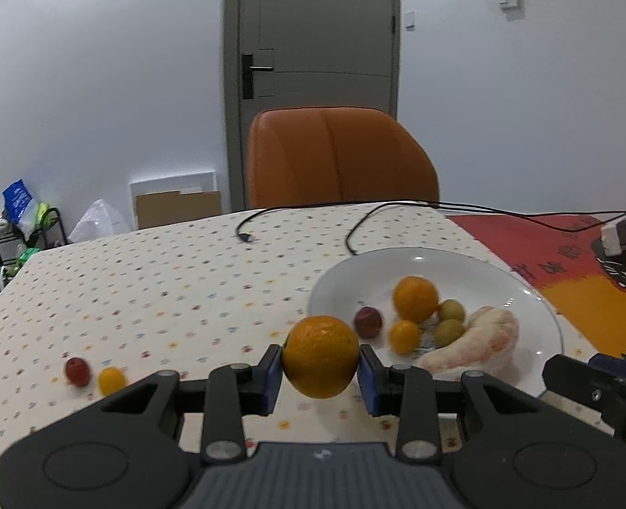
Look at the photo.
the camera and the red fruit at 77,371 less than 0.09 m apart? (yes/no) No
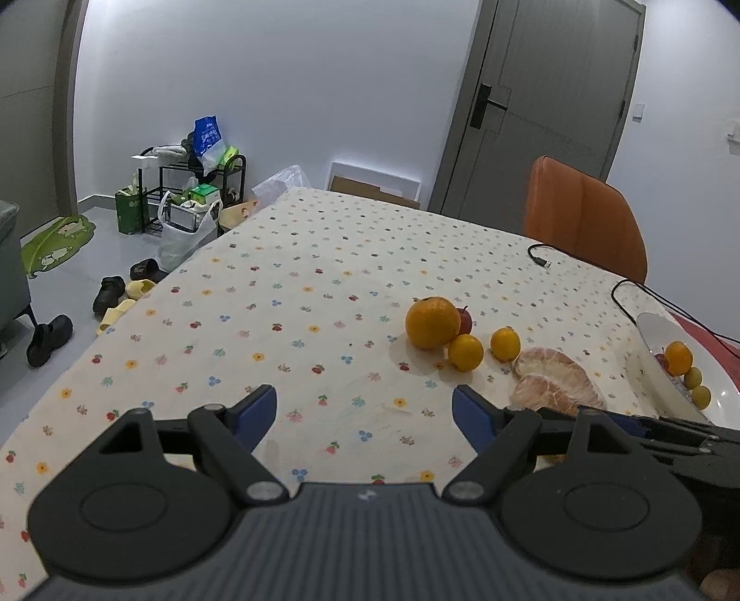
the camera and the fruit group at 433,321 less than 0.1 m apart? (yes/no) No
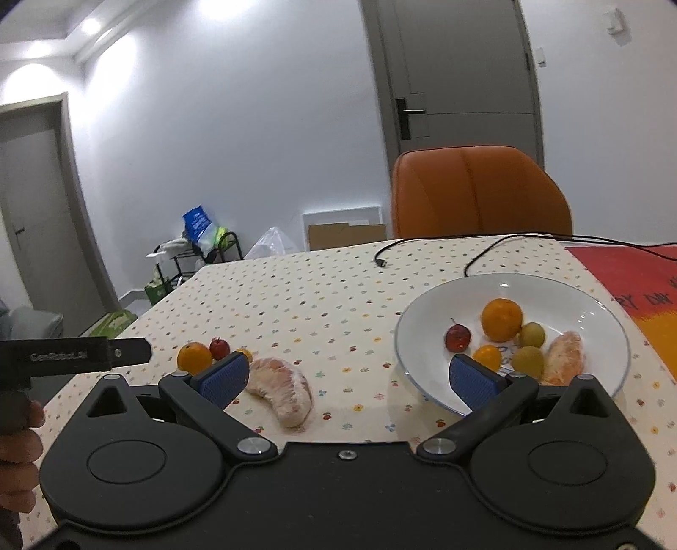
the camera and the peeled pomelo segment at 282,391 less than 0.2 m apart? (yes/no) No
